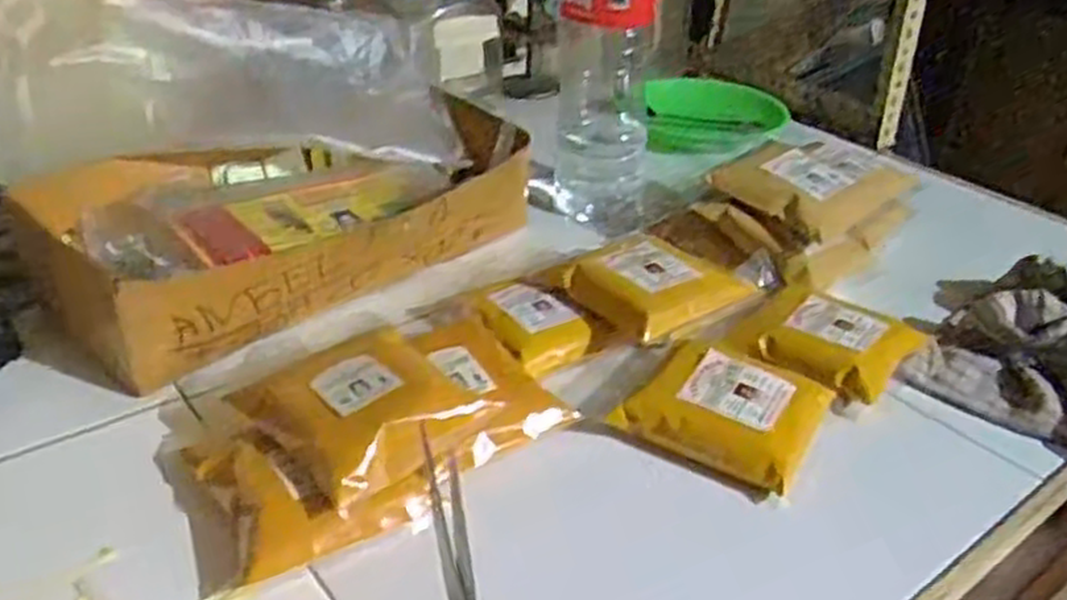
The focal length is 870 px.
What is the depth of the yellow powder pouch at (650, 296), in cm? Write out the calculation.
Edges: (566, 283), (757, 291)
Physical size ≈ 14.4 cm
Size in pixels = √((757 − 566)² + (291 − 283)²) = 191 px
Depth = focal length × physical size ÷ size in pixels = 870 × 14.4 ÷ 191 = 65.6 cm
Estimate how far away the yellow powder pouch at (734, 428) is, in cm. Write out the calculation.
Edges: (642, 383), (808, 453)
Physical size ≈ 12.0 cm
Size in pixels = √((808 − 642)² + (453 − 383)²) = 180 px
Depth = focal length × physical size ÷ size in pixels = 870 × 12.0 ÷ 180 = 58.0 cm
